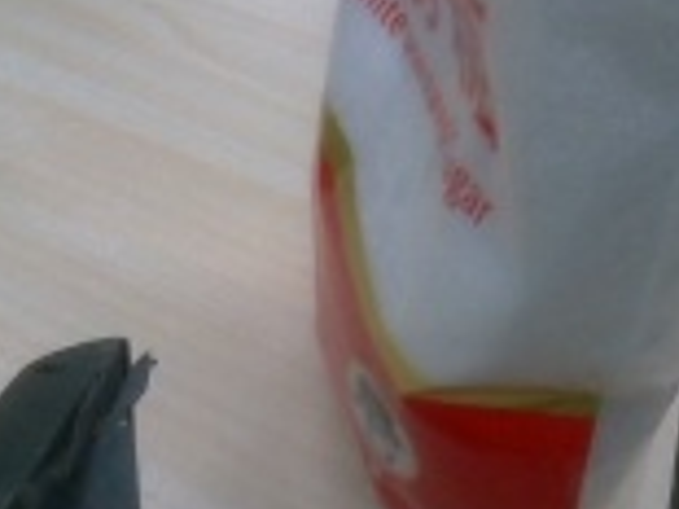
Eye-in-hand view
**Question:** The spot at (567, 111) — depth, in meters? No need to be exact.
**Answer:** approximately 0.11 meters

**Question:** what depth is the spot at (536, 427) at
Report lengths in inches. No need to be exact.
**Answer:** approximately 5 inches

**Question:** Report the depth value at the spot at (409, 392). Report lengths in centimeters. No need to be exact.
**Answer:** approximately 14 centimeters

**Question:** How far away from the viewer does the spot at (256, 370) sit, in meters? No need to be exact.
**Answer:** approximately 0.22 meters

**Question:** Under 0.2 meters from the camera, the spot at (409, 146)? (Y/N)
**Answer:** Y

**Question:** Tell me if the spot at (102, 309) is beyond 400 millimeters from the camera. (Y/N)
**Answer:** N

